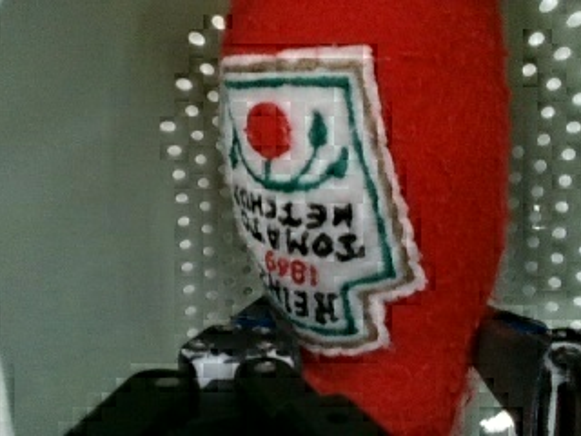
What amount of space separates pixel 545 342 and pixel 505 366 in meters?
0.015

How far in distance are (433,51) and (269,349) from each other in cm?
7.0

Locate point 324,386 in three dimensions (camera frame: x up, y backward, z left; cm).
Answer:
(-4.2, -14.2, -0.8)

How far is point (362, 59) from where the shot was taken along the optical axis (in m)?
0.109

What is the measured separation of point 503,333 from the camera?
141 mm

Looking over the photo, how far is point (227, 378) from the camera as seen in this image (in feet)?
0.368

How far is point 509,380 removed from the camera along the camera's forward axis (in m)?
0.139

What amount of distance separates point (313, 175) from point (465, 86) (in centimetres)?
3.6

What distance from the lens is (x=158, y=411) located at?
9.4 cm

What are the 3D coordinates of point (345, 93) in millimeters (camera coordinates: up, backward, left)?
(25, -111, -11)

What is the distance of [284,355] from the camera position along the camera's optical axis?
11.9 centimetres

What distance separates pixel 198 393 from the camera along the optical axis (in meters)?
0.107

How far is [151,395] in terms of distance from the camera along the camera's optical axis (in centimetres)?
9.9

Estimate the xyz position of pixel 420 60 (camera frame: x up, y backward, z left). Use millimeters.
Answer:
(31, -112, -25)

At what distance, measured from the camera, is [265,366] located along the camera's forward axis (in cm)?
11.0

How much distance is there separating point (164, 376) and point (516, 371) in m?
0.083
